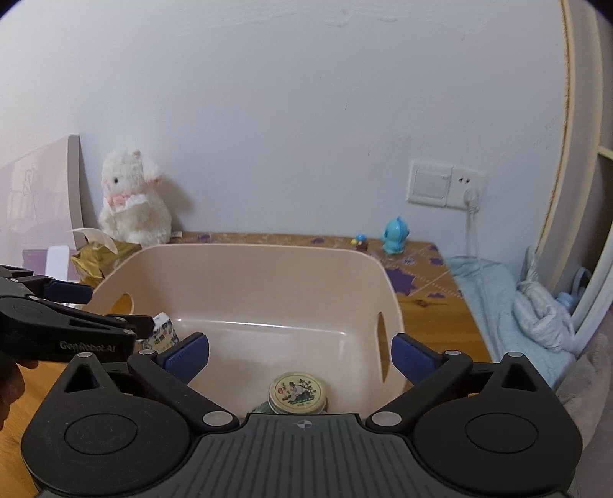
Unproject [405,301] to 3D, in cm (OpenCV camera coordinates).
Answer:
(15.1, 4.9, 42.0)

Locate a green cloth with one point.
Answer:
(263, 407)

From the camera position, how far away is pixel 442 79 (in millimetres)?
400

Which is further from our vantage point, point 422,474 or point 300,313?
point 300,313

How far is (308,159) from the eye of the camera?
0.518 m

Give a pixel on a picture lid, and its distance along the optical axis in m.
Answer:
(298, 392), 0.246 m

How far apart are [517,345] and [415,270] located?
0.806 feet

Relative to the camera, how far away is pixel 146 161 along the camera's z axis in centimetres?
46.6

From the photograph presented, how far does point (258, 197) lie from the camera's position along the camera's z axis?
0.568 meters

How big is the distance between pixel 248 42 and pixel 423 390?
0.571 meters

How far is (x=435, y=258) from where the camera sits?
52.7 centimetres

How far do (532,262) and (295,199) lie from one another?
585 mm

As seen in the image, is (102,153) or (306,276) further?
(102,153)

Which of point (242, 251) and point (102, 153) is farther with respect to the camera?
point (102, 153)

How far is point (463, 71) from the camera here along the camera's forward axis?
38.2cm

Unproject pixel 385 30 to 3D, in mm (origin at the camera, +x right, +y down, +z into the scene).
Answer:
(140, -427, 362)

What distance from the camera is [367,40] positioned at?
0.378 metres

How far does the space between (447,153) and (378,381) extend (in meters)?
0.461

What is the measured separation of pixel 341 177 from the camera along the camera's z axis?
53.3cm

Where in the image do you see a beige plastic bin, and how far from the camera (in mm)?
[253, 257], 323 mm
